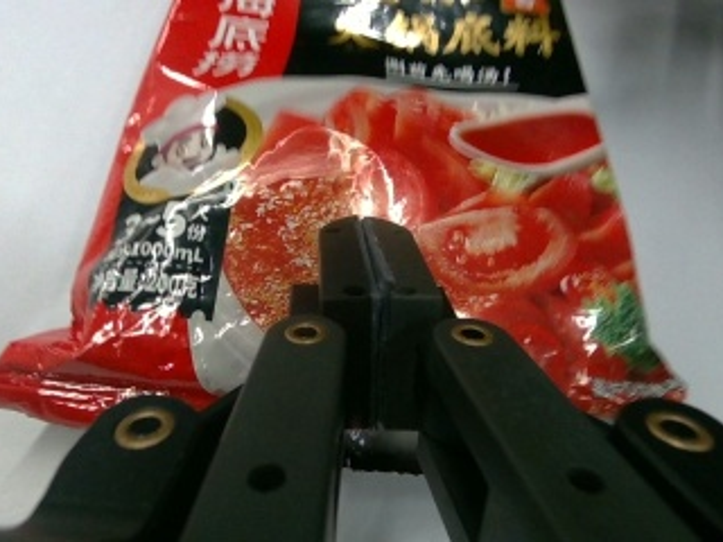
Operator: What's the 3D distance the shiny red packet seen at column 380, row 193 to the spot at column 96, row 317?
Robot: Approx. 7.3 centimetres.
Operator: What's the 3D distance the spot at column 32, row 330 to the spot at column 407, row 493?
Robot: Approx. 11.1 centimetres.
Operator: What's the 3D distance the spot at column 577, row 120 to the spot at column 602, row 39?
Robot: Approx. 12.6 centimetres.
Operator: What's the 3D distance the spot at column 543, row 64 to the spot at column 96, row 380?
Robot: Approx. 15.5 centimetres.
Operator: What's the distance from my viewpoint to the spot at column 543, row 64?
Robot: Approx. 15.7 centimetres.
